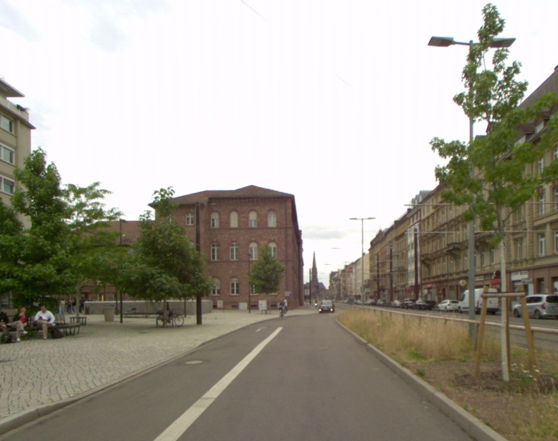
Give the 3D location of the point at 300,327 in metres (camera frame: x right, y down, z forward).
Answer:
(1.31, 6.14, 22.02)

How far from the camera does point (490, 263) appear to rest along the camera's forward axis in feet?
142

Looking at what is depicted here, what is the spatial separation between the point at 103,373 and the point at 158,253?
14.5m

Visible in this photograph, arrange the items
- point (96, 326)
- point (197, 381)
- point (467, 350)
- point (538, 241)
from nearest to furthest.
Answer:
point (197, 381)
point (467, 350)
point (96, 326)
point (538, 241)

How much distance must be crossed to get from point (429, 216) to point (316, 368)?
6343 cm

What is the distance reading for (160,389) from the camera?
7232 mm

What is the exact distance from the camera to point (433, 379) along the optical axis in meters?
6.85

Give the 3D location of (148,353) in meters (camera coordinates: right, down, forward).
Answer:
(-4.09, 4.17, 12.17)

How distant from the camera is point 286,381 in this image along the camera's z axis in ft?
24.6

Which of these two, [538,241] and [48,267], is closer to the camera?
[48,267]

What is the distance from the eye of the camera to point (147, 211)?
23.1 m

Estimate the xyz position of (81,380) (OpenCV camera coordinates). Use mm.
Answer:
(-4177, 3387, 8201)

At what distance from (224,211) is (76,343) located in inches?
1790

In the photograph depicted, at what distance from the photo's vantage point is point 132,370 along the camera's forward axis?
9.34 meters

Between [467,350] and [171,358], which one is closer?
[467,350]

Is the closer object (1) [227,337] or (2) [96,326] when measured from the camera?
(1) [227,337]

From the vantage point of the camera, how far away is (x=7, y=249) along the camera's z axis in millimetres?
16274

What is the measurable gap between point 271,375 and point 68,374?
4.69 meters

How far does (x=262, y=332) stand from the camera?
19525mm

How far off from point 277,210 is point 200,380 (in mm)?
51610

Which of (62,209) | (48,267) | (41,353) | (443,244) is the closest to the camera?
(41,353)

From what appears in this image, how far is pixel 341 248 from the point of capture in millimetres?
64998

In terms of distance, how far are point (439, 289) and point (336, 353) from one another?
2165 inches
